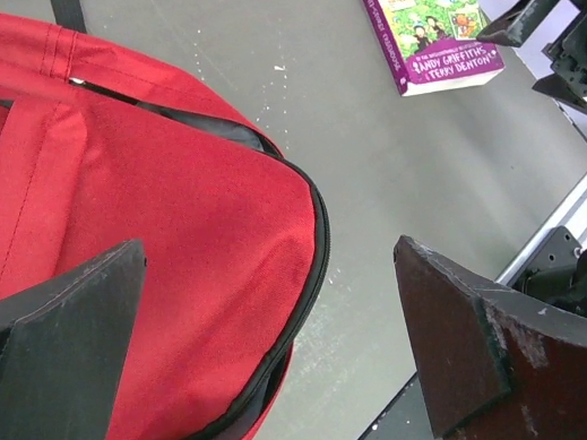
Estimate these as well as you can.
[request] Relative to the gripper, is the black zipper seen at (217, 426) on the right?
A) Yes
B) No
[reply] B) No
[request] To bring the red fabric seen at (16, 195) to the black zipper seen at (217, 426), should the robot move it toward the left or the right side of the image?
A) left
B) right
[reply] B) right
